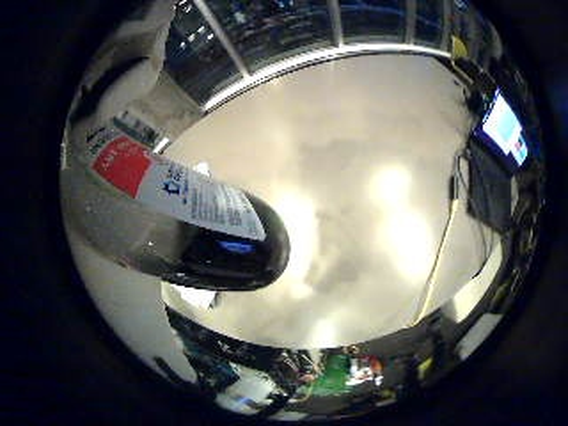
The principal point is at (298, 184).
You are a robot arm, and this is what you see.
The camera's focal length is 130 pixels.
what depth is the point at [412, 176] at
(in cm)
Roughly 25.9 cm from the viewpoint.
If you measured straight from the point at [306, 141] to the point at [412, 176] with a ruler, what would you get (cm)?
Best guess: 28.7 cm.
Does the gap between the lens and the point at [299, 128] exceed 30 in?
No.
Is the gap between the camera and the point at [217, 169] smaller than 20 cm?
No.
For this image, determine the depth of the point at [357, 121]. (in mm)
It's 348 mm away.
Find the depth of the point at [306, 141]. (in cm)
I'd estimate 36.2 cm.
